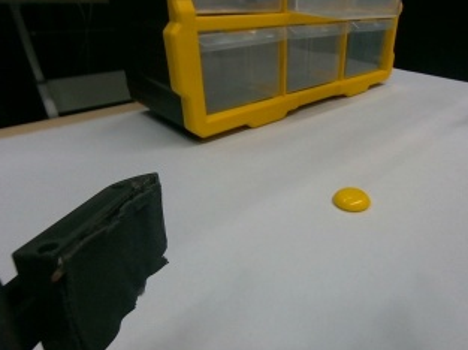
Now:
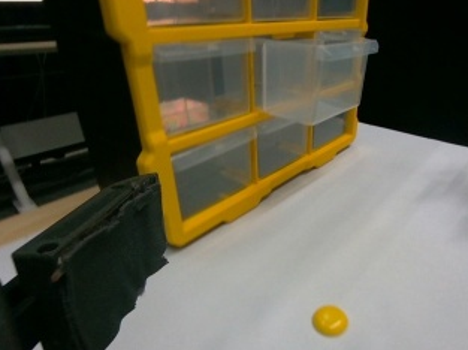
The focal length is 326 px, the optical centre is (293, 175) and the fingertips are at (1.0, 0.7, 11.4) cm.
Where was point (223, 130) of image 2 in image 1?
[252, 23]
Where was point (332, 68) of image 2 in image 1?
out of view
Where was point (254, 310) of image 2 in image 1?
[273, 188]
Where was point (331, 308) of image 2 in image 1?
[354, 189]
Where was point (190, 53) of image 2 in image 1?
out of view
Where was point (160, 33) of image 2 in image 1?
out of view
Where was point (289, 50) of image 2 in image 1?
out of view
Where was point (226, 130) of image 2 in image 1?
[256, 23]
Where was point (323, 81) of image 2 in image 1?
out of view
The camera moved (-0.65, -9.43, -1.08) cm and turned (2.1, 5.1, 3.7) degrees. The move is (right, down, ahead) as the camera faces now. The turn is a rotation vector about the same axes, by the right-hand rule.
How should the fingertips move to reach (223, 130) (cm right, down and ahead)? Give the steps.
In image 1: (252, 23)
Lens distortion: small
With the camera's turn undone = (252, 23) rotated by (-2.1, -5.1, -3.7) degrees = (214, 39)
Parallax in y = 39 - 130 = -91 px
Pixels from centre = 39 - 175 = -136 px
Depth = (focal length * move down - pixels from centre * move ahead) / parallax = (326 * (-9.43) - (-136) * (-1.08)) / (-91) = (-3074.18 - 146.88) / (-91) = -3221.06 / (-91) = 35.4 cm
Right of the camera = (x - centre x) * depth / focal length = (223 - 293) * 35.4 / 326 = -7.6 cm
Down from the camera = (y - centre y) * depth / focal length = (130 - 175) * 35.4 / 326 = -4.9 cm
From the fingertips = (right, down, depth) - fingertips = (-7.6, -4.9, 35.4) - (1.0, 0.7, 11.4) = (-8.6, -5.6, 24.0) cm
Is that point where the fingertips would close? no
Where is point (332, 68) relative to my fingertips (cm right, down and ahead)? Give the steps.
In image 1: out of view, so can't triangulate
Depth ~ 33.7 cm
Right of the camera = (x - centre x) * depth / focal length = (332 - 293) * 33.7 / 326 = 4.0 cm
Down from the camera = (y - centre y) * depth / focal length = (68 - 175) * 33.7 / 326 = -11.1 cm
From the fingertips = (right, down, depth) - fingertips = (4.0, -11.1, 33.7) - (1.0, 0.7, 11.4) = (3.0, -11.8, 22.3) cm
Is that point where the fingertips would close? no
